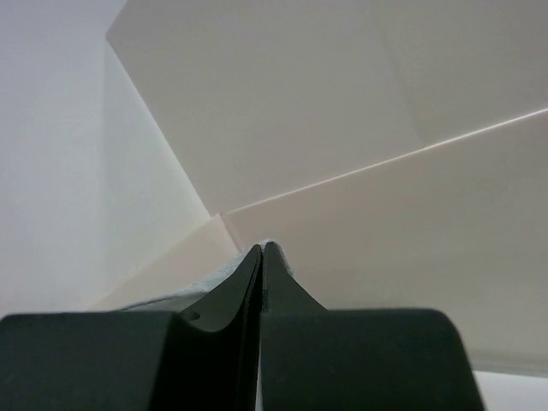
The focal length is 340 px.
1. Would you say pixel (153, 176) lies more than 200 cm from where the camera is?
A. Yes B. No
B. No
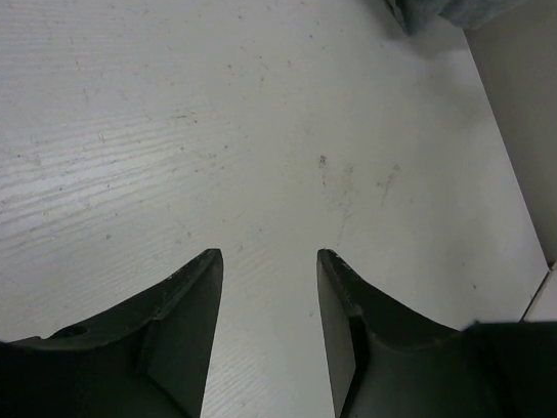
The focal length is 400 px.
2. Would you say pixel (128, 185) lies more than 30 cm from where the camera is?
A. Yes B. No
B. No
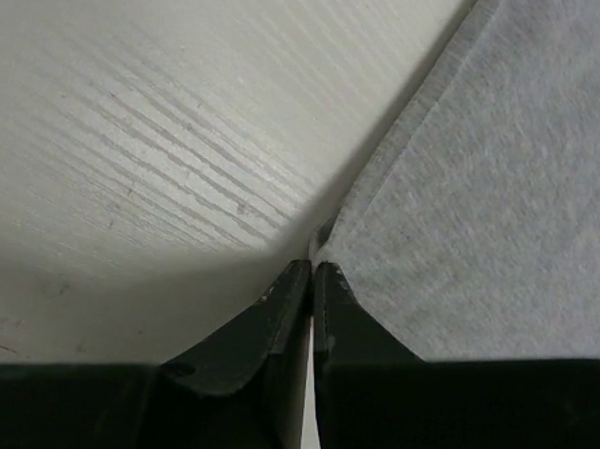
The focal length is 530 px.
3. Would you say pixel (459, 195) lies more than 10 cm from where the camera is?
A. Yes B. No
A. Yes
